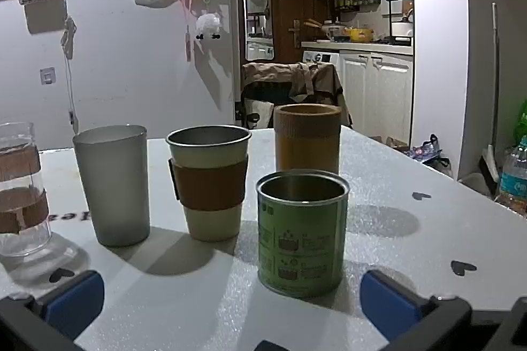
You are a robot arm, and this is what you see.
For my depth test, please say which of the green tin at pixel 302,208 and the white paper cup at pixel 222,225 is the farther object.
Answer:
the white paper cup
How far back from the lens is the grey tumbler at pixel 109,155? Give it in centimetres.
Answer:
35.5 cm
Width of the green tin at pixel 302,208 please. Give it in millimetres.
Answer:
67 mm
